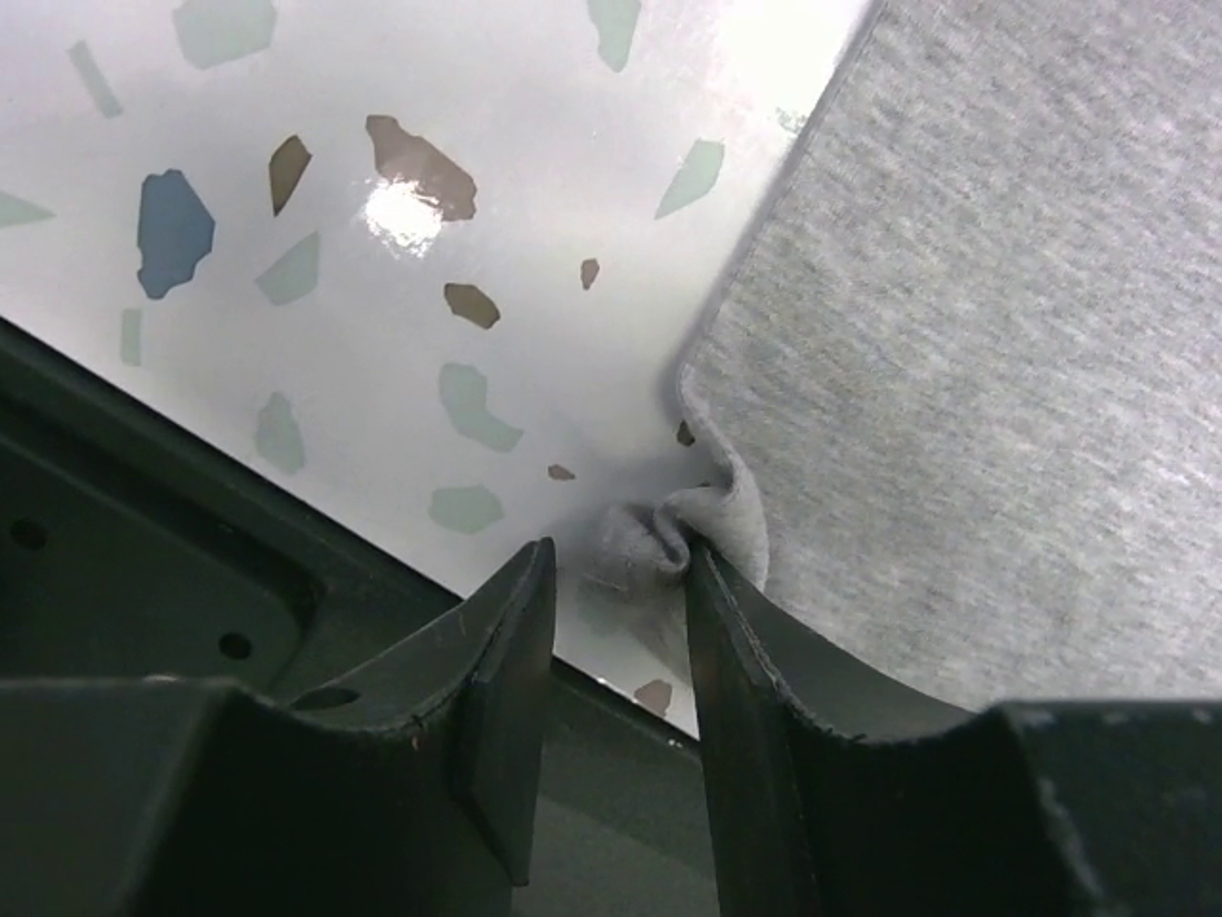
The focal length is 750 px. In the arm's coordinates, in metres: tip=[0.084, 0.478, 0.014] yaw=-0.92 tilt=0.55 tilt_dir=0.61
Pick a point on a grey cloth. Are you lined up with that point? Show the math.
Grey cloth: at (957, 363)
Spot straight below the gripper: (619, 559)
Gap right in the picture: about 0.063 m
Gap up in the picture: about 0.039 m
Picture right, in the arm's axes = (cos(yaw), sin(yaw)) = (cos(-0.92), sin(-0.92)) = (0.606, -0.796)
Picture up, in the arm's axes = (-sin(yaw), cos(yaw)) = (0.796, 0.606)
Move = gap right * picture right + gap up * picture up = 0.063 * (0.606, -0.796) + 0.039 * (0.796, 0.606) = (0.069, -0.027) m
New position = tip + move = (0.084, 0.478) + (0.069, -0.027) = (0.153, 0.451) m
Distance to move = sqrt(0.069^2 + (-0.027)^2) = 0.074 m
Lined up (within 0.02 m)? 0.074 >= 0.02, so no
